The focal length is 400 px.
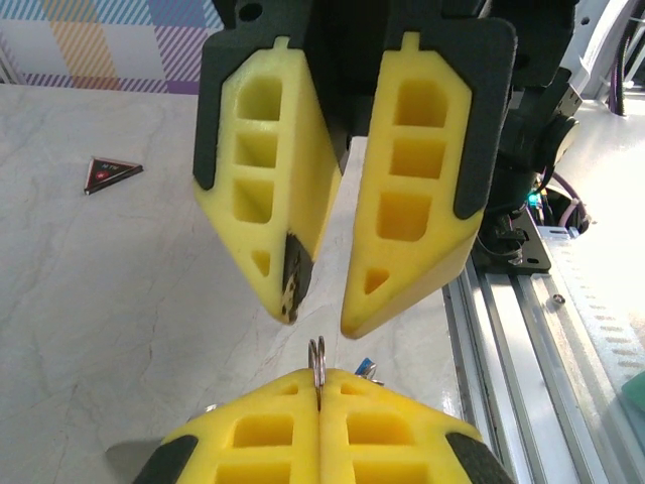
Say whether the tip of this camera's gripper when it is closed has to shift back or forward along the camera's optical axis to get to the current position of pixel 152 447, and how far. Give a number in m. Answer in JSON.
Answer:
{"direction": "forward", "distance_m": 0.164}

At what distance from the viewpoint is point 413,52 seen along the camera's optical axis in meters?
0.082

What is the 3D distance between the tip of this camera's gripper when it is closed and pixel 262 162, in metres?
0.057

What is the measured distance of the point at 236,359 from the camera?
303 mm

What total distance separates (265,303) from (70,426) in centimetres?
25.8

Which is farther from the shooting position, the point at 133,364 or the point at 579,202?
the point at 579,202

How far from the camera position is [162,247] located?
0.385 meters

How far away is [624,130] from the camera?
0.575 m

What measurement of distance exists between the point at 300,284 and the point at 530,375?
0.896ft

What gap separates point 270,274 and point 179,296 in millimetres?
278

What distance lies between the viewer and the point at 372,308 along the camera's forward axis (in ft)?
0.277

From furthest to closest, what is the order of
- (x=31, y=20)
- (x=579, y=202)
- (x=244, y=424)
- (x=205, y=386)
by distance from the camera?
1. (x=31, y=20)
2. (x=579, y=202)
3. (x=205, y=386)
4. (x=244, y=424)

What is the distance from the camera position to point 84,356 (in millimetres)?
301

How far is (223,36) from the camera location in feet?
0.310

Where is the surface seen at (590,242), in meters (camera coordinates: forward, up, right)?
(0.404, 0.001, 0.282)

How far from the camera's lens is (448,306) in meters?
0.346

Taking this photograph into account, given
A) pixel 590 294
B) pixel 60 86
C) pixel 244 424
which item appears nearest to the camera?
pixel 244 424

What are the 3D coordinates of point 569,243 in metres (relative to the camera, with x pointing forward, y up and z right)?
(0.402, 0.000, 0.259)

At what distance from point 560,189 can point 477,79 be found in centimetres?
46.8

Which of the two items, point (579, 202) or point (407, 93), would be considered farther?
point (579, 202)

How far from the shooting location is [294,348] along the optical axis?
1.022ft

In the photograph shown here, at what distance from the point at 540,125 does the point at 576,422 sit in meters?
0.226

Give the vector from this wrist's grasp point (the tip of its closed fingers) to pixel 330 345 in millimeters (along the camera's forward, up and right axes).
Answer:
(220, -45, 10)

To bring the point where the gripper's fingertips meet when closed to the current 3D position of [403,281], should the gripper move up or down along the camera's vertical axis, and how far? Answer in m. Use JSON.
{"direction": "up", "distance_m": 0.027}

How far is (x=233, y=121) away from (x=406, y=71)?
4.0cm

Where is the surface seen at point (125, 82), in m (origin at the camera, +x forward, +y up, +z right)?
(0.705, 0.289, -0.344)
